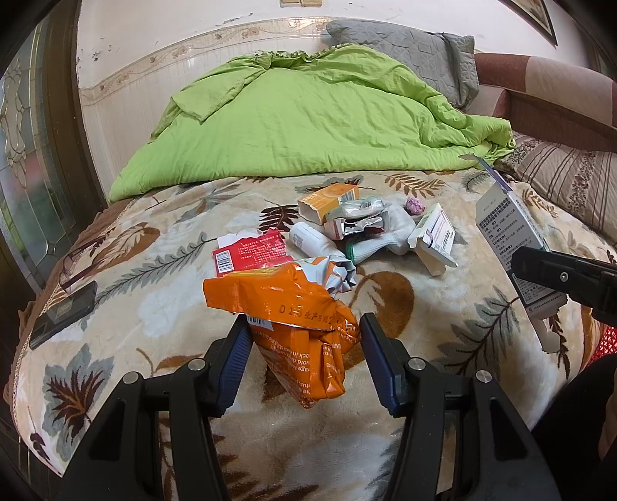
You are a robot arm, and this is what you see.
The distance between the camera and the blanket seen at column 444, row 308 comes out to 190 mm.
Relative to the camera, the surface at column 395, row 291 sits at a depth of 218 mm.
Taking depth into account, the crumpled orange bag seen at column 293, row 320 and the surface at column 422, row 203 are 381 mm apart.
